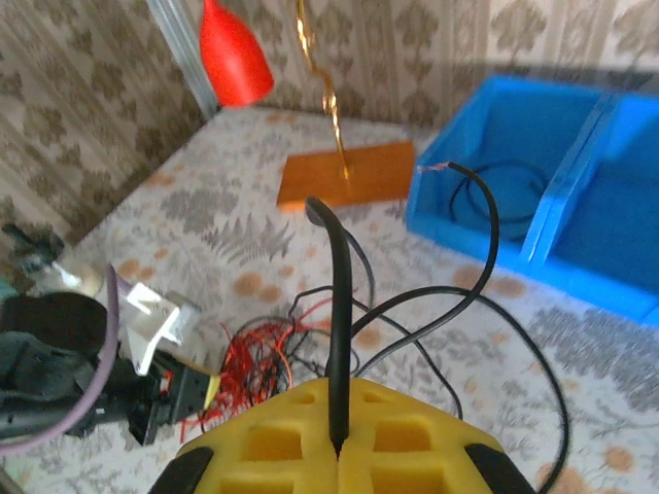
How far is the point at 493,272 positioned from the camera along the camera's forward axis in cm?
48.0

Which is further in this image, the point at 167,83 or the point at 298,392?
the point at 167,83

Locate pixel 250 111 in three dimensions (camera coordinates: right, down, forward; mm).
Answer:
(-174, -287, 852)

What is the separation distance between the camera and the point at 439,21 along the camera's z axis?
0.569 m

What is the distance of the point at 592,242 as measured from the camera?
0.471m

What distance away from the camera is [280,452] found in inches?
2.89

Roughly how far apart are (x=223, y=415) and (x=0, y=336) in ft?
0.798

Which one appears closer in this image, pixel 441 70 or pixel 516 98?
pixel 516 98

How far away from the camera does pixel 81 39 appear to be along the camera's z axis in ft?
2.230

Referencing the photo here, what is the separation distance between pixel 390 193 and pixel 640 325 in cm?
32.9

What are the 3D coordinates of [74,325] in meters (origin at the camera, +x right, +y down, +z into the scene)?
(-0.184, 0.056, 0.284)

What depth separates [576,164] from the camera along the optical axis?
1.354ft

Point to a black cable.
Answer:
[337, 288]

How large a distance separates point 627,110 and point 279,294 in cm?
47.6

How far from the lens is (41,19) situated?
0.626 meters

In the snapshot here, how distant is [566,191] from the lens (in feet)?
1.282

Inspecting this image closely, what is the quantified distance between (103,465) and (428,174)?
1.614 ft

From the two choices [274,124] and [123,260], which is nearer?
[123,260]
